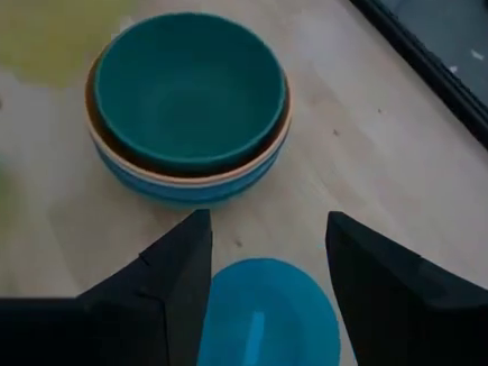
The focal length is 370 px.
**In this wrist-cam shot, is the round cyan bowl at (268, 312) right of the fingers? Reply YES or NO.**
YES.

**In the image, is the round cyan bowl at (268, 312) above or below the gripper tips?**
Below.

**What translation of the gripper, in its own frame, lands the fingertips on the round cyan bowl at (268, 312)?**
Right by 2.3 centimetres, down by 18.1 centimetres and forward by 16.1 centimetres.

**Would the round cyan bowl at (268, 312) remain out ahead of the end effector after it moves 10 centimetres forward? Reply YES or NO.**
YES.

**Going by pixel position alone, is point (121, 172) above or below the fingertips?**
Above.

